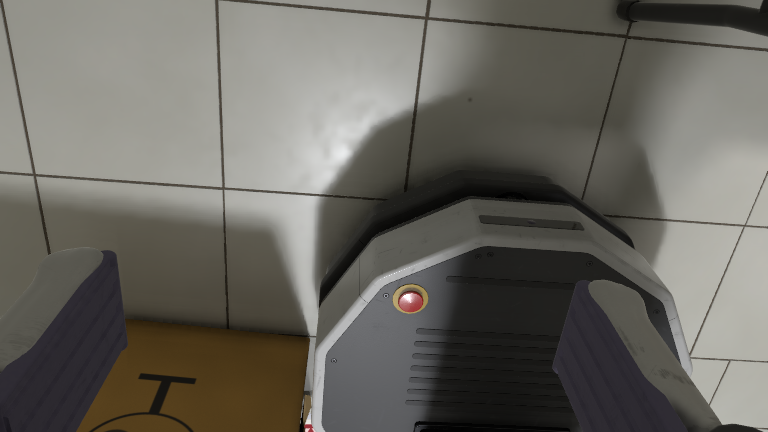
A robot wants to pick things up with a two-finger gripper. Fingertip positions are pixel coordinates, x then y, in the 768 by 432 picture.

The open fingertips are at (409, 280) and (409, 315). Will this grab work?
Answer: Yes

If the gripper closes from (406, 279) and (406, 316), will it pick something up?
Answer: Yes

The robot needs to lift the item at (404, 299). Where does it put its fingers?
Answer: [[389, 300], [431, 296]]

